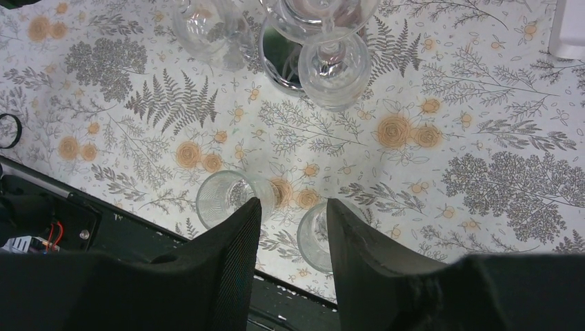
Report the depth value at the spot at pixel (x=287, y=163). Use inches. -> That's 16.1 in.
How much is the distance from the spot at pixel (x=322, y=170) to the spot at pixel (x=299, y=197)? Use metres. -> About 0.047 m.
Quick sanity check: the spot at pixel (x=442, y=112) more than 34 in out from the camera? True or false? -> false
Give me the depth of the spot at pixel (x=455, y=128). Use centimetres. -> 37.0 cm, roughly.
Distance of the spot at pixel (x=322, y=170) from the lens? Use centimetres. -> The camera is 39.9 cm from the spot at pixel (x=322, y=170).
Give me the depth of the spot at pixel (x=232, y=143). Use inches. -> The spot at pixel (x=232, y=143) sits about 16.8 in away.
